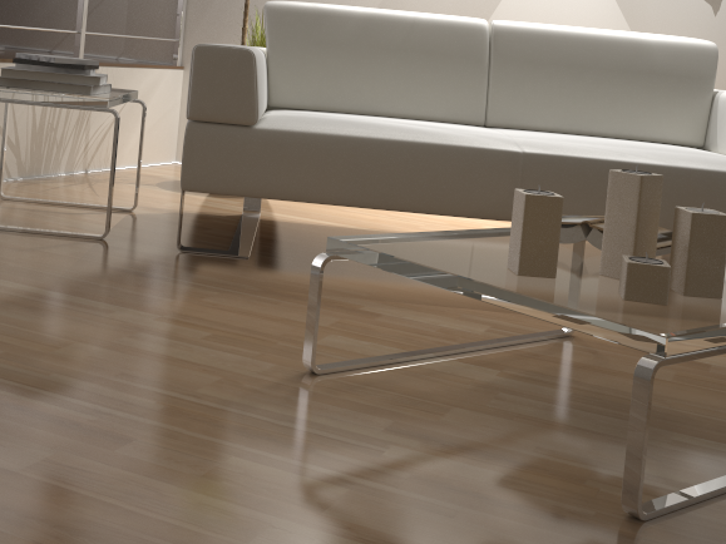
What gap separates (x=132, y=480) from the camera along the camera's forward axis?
1.51 m

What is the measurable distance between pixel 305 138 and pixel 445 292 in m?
0.53

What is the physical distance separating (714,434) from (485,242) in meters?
0.51

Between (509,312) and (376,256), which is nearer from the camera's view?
(376,256)

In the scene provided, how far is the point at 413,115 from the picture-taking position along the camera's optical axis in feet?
11.3

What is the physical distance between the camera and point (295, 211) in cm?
398

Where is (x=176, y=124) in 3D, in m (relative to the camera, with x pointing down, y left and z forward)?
(-0.67, 0.86, 4.99)

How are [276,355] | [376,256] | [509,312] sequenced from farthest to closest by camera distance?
1. [509,312]
2. [276,355]
3. [376,256]

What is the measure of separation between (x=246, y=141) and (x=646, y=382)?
5.03 feet

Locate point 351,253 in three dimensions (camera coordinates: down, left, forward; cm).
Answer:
(-3, 2, 200)

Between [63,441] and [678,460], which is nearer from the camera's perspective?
[63,441]

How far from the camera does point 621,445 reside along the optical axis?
74.5 inches

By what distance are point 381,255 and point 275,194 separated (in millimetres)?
980

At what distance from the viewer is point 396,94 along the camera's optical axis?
11.3 feet

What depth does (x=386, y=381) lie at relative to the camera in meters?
2.08

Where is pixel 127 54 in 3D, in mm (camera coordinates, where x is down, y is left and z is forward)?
(-1018, 1116, 5065)

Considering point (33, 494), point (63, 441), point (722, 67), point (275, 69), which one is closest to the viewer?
point (33, 494)

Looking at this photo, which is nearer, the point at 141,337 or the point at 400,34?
the point at 141,337

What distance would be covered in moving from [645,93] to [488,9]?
110 centimetres

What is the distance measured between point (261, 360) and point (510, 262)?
523mm

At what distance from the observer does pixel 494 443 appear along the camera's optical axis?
183 cm

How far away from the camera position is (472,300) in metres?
2.84

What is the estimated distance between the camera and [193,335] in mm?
2235
